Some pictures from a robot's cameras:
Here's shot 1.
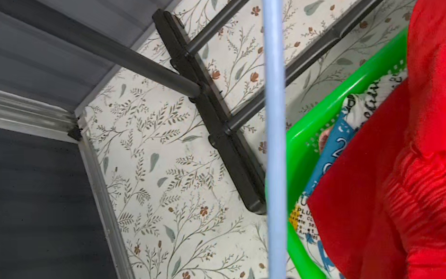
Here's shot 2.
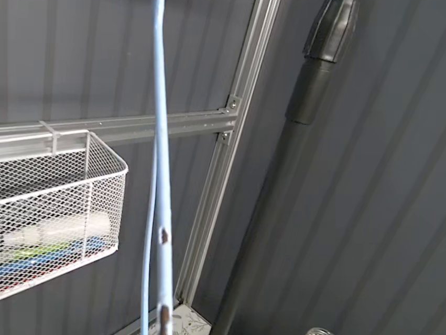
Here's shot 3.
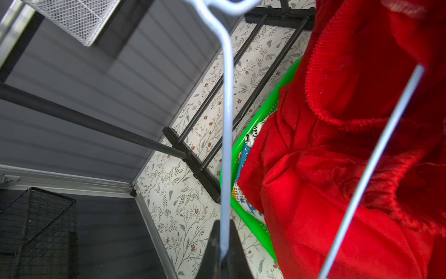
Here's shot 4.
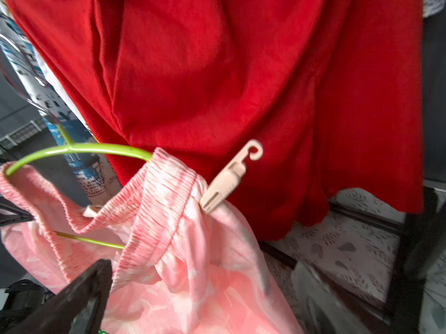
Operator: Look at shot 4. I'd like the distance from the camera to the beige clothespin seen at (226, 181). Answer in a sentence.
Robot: The estimated depth of the beige clothespin seen at (226, 181) from the camera is 138 mm.
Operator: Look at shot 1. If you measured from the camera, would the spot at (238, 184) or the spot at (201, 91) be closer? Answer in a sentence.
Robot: Of the spot at (238, 184) and the spot at (201, 91), the shallower in depth is the spot at (238, 184).
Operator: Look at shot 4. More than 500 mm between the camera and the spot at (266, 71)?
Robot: no
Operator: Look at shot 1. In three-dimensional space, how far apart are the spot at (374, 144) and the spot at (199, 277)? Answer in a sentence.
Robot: The spot at (374, 144) and the spot at (199, 277) sit about 320 mm from each other.
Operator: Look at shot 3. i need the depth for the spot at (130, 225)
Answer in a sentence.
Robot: The distance between the camera and the spot at (130, 225) comes out to 590 mm.
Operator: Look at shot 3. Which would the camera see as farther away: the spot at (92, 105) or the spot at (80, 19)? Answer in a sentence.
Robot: Between the spot at (92, 105) and the spot at (80, 19), the more distant from the lens is the spot at (92, 105).
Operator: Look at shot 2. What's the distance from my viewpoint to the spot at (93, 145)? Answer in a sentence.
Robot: The z-distance from the camera to the spot at (93, 145) is 450 mm.
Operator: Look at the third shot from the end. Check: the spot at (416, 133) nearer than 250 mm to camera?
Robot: no
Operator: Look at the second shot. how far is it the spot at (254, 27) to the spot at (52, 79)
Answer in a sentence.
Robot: Taking depth into account, the spot at (254, 27) and the spot at (52, 79) are 416 mm apart.
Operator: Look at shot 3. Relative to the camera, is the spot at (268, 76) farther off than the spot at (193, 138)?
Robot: no
